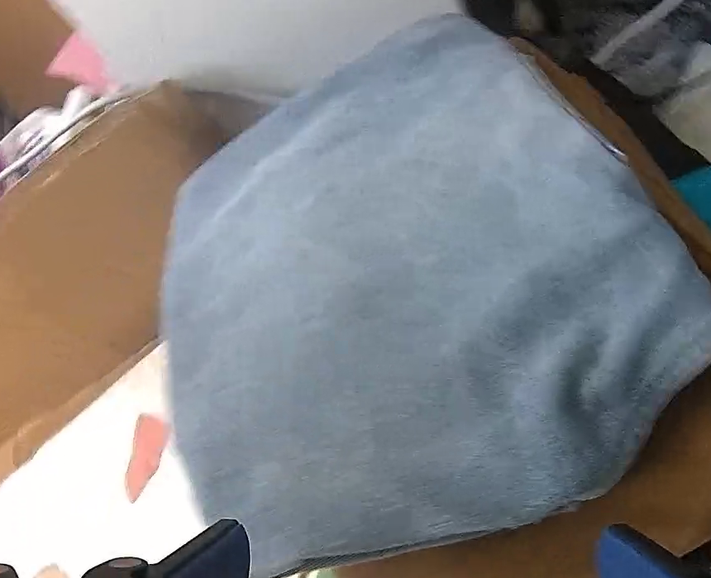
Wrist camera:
**In this picture, how far from the camera is the brown cardboard box wall at column 3, row 322? Give it in centimetres. A rough figure will do.**
Around 53 cm.

**Which is nearest the camera out of the point at column 373, row 186 and the point at column 704, row 459?**
The point at column 704, row 459.

**At what distance from the camera does the folded brown garment at column 681, row 495 appear? Give it in centimetres. A rough figure will do.**
The depth is 22 cm.

**Depth of the point at column 35, row 566 minus depth of the point at column 645, row 230? Give it in centimetres. A rough figure will do.**
Around 27 cm deeper.

